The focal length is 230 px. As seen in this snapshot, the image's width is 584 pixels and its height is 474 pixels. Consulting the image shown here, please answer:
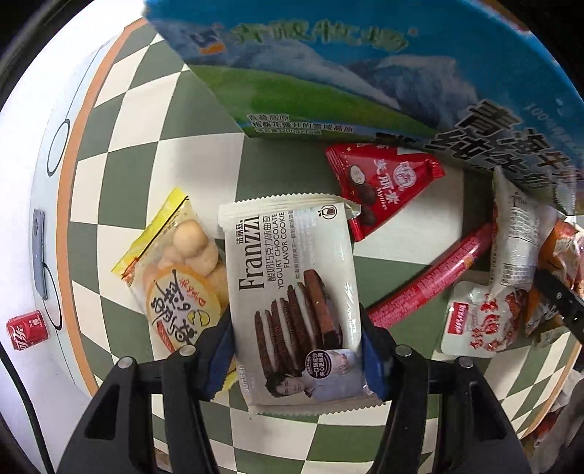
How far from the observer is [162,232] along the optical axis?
0.126m

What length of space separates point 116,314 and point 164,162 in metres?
0.148

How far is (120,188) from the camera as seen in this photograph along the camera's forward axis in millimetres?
146

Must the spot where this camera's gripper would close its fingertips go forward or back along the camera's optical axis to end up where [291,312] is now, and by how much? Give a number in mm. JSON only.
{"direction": "back", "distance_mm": 39}

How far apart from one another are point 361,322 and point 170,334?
115 millimetres

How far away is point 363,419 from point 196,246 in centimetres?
18.2

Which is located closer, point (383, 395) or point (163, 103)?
point (383, 395)

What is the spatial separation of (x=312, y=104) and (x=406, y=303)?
0.392 ft

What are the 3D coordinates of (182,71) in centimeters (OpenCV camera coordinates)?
(-9.6, -15.6, 13.1)

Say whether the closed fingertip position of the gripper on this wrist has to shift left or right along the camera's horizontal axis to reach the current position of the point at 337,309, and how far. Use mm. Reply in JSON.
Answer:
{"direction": "right", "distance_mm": 19}

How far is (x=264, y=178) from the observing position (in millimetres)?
131

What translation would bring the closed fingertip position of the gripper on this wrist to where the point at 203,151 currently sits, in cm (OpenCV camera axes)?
(-6.1, -10.2, 0.4)

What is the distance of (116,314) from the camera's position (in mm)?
158

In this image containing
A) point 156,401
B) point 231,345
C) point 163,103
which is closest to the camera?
point 231,345

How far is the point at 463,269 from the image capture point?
0.385 feet

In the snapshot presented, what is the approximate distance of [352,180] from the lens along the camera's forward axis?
4.70 inches

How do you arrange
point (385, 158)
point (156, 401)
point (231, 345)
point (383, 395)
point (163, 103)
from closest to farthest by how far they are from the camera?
point (383, 395) → point (231, 345) → point (385, 158) → point (163, 103) → point (156, 401)

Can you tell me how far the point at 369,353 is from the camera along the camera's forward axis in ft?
0.258

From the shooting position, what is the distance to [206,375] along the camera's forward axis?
65 mm

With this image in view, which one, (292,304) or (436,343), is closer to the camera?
(292,304)

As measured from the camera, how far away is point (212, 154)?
13.4cm

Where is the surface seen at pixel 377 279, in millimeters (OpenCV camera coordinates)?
(51, 18, 127)

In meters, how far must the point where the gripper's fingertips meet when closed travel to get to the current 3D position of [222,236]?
0.063

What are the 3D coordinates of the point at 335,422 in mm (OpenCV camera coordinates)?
(35, 141, 139)

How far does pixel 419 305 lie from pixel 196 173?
16.9 centimetres

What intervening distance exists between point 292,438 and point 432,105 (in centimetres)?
24.8

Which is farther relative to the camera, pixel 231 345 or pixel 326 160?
pixel 326 160
